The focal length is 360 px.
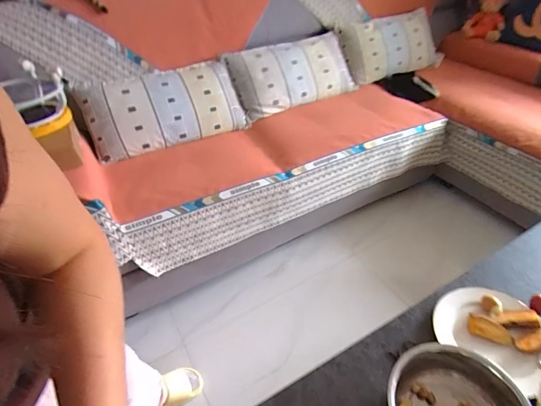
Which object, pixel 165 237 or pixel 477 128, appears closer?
pixel 165 237

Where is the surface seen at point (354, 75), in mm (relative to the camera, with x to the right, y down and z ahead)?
(478, -721, 2000)

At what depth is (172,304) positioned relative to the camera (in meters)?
1.422

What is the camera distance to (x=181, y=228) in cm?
124.9

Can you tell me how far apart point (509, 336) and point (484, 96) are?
5.187ft

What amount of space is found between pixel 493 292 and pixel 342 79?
130.9 centimetres

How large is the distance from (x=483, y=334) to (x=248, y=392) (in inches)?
29.43

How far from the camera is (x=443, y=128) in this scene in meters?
1.706

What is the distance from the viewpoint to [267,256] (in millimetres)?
1602

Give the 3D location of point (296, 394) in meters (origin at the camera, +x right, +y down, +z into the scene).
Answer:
(0.052, 0.378, 0.721)

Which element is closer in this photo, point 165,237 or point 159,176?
point 165,237

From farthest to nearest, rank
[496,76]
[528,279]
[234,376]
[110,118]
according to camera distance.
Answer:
1. [496,76]
2. [110,118]
3. [234,376]
4. [528,279]

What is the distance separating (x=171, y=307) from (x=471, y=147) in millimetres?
1546

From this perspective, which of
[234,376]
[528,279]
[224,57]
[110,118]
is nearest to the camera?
[528,279]

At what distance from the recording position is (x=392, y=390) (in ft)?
2.061

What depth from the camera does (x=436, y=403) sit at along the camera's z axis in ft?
2.340

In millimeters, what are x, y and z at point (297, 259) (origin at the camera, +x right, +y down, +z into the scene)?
(119, 246, 1586)

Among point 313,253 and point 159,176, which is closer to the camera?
point 159,176

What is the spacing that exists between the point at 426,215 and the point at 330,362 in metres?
1.231

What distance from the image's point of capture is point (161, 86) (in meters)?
1.428

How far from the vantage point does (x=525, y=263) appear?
91.9cm

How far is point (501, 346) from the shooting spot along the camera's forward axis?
2.491ft

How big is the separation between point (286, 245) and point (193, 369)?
62.2 cm
